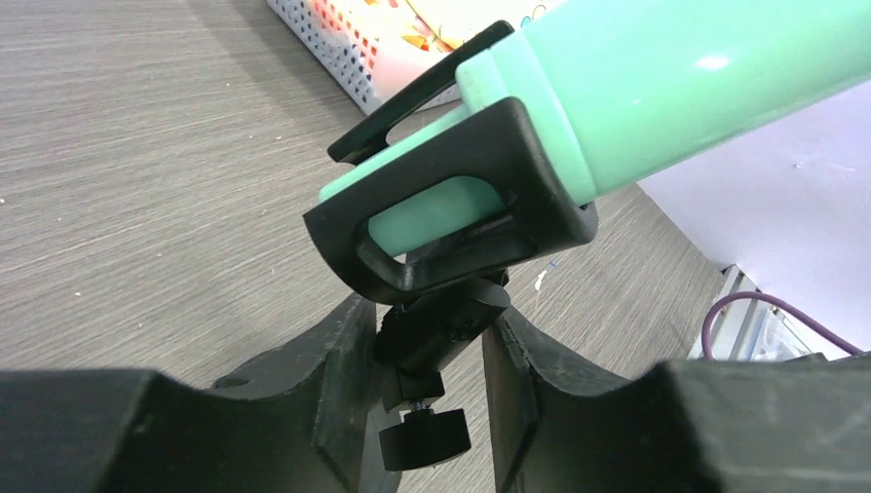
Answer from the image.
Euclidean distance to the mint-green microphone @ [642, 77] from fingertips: 10.1cm
